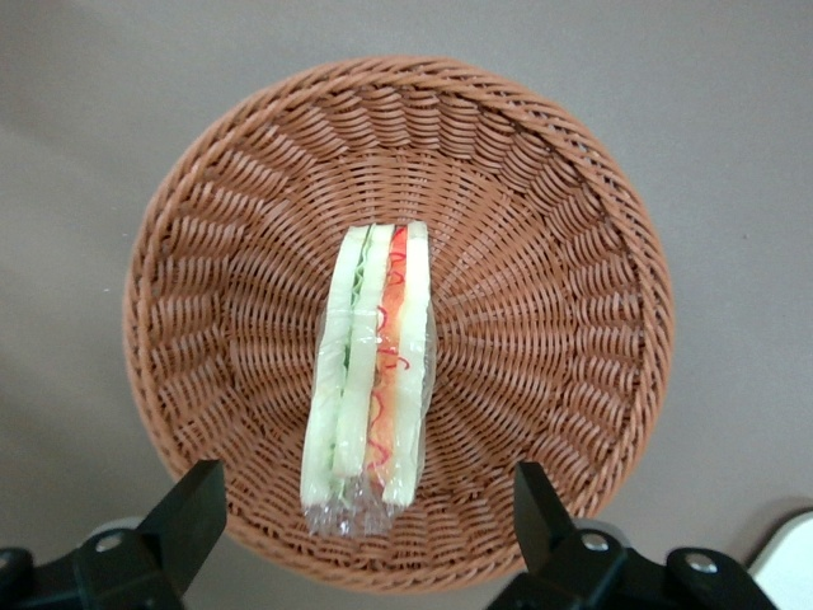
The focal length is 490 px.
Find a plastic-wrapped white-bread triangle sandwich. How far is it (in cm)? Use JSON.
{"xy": [374, 378], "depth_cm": 22.0}
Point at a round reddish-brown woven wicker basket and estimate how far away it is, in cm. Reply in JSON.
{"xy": [551, 298], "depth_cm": 29.4}
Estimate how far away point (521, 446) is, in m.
0.312
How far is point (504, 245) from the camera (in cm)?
29.0
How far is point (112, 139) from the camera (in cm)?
30.2
